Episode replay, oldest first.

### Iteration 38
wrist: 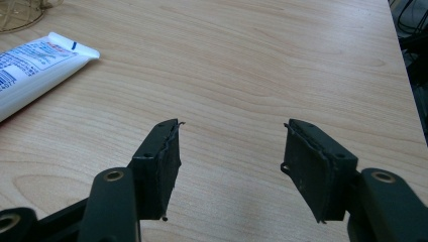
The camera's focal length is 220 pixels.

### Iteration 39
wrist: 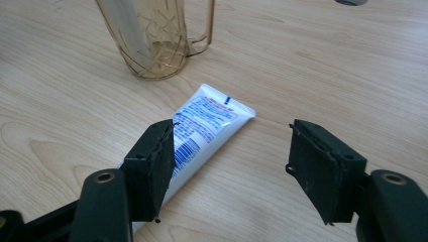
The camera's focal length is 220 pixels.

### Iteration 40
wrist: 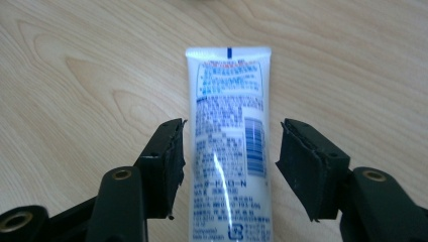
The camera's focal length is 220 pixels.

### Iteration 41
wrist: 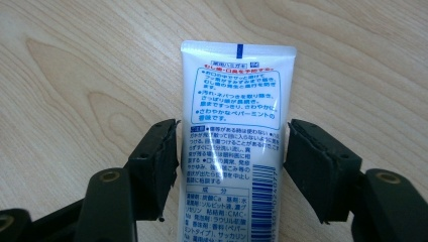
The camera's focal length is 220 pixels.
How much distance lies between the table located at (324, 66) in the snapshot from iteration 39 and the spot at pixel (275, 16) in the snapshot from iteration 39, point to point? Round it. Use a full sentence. From the table located at (324, 66) in the snapshot from iteration 39 to the spot at pixel (275, 16) in the snapshot from iteration 39 it is 11 cm.
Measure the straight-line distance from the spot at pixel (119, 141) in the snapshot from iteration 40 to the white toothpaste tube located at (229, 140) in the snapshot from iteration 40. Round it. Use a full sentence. The vector from the spot at pixel (119, 141) in the snapshot from iteration 40 to the white toothpaste tube located at (229, 140) in the snapshot from iteration 40 has a length of 8 cm.
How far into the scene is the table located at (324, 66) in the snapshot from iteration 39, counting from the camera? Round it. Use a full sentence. Looking through the camera, the table located at (324, 66) in the snapshot from iteration 39 is about 24 cm away.
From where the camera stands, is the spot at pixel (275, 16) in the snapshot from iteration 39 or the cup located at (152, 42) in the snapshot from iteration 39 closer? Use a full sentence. Between the spot at pixel (275, 16) in the snapshot from iteration 39 and the cup located at (152, 42) in the snapshot from iteration 39, the one closer to the camera is the cup located at (152, 42) in the snapshot from iteration 39.
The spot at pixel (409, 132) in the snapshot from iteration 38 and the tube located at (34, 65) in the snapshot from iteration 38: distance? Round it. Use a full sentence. distance from the spot at pixel (409, 132) in the snapshot from iteration 38 to the tube located at (34, 65) in the snapshot from iteration 38 is roughly 30 cm
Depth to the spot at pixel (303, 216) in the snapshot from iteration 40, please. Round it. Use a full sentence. The distance from the camera to the spot at pixel (303, 216) in the snapshot from iteration 40 is 12 cm.
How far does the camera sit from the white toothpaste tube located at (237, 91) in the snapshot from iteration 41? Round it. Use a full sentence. From where the picture was taken, the white toothpaste tube located at (237, 91) in the snapshot from iteration 41 is about 10 cm away.
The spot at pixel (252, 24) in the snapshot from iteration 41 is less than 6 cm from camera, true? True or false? False.
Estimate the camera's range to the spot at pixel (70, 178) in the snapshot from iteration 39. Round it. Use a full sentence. In camera coordinates, the spot at pixel (70, 178) in the snapshot from iteration 39 has a depth of 18 cm.
